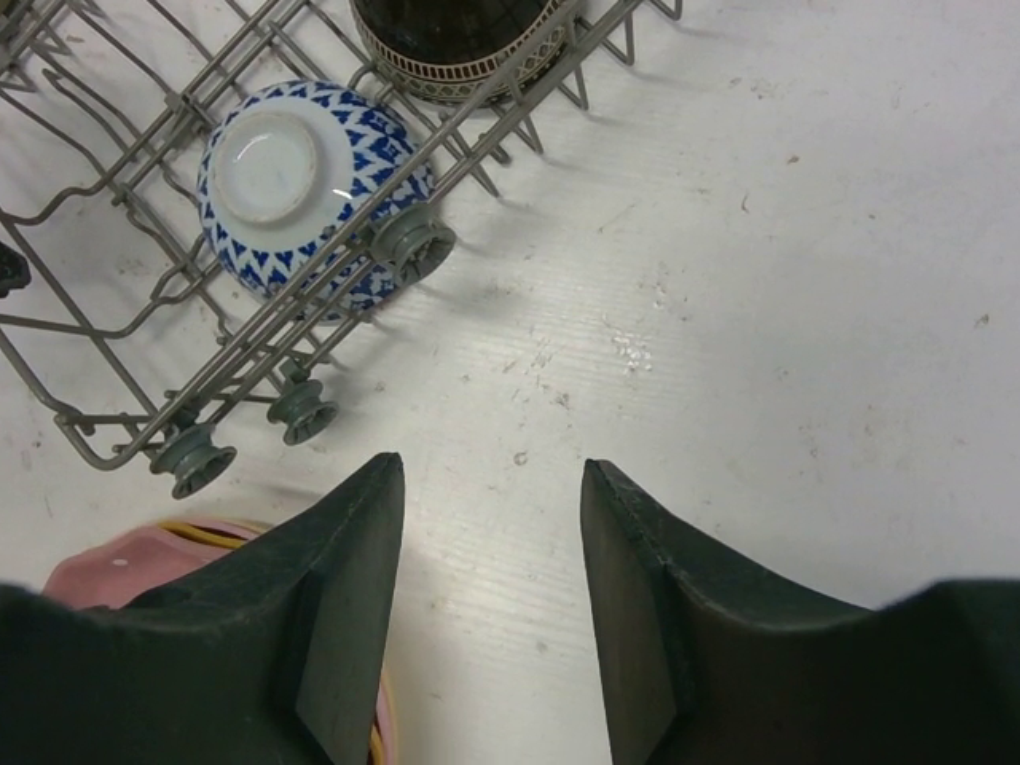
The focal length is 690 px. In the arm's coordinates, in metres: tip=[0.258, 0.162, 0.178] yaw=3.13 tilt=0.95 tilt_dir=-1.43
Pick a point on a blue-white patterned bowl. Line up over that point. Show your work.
Blue-white patterned bowl: at (308, 144)
Spot straight below the gripper: (572, 442)
Offset right in the picture ≈ -0.104 m
Offset up in the picture ≈ 0.126 m
Picture right, in the arm's axes = (cos(yaw), sin(yaw)) = (cos(3.13), sin(3.13)) = (-1.000, 0.012)
Picture up, in the arm's axes = (-sin(yaw), cos(yaw)) = (-0.012, -1.000)
Move = offset right × picture right + offset up × picture up = -0.104 × (-1.000, 0.012) + 0.126 × (-0.012, -1.000) = (0.102, -0.127) m
Goal = tip + move = (0.258, 0.162) + (0.102, -0.127) = (0.360, 0.035) m
Distance to move = √(0.102² + (-0.127)²) = 0.163 m
Lined up already (within 0.02 m)? 0.163 ≥ 0.02, so no
